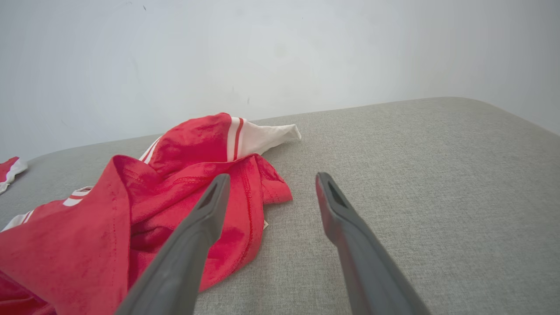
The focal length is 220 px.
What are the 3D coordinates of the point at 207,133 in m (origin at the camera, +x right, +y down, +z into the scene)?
(-0.072, -0.040, 0.203)

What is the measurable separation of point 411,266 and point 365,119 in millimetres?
257

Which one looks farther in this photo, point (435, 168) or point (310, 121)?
point (310, 121)

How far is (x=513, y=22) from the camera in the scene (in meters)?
0.457

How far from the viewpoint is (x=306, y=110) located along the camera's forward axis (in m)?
0.591

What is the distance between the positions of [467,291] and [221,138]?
225 mm

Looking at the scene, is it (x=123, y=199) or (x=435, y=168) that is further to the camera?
(x=435, y=168)

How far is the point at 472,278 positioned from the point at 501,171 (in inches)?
5.48

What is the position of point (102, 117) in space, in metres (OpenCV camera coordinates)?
(-0.539, -0.170, 0.618)

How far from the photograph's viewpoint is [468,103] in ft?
1.240

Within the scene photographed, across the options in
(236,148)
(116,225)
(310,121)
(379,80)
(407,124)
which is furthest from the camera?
(379,80)

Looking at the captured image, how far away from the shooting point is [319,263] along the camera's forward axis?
0.164 meters

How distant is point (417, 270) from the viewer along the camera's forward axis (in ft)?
0.491

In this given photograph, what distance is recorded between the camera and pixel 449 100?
0.395 metres

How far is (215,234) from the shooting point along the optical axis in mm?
88

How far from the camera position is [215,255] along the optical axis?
0.540 feet

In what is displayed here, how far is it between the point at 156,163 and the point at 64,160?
0.367 meters

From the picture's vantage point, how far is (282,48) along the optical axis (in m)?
0.514

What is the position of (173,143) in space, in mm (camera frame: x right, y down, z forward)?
(-103, -29, 200)

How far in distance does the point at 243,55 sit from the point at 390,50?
357 mm

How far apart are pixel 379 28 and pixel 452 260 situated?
53.0 cm

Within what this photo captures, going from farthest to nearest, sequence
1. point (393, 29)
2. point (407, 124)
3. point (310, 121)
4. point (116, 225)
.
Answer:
point (393, 29) → point (310, 121) → point (407, 124) → point (116, 225)

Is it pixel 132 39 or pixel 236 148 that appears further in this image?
pixel 132 39
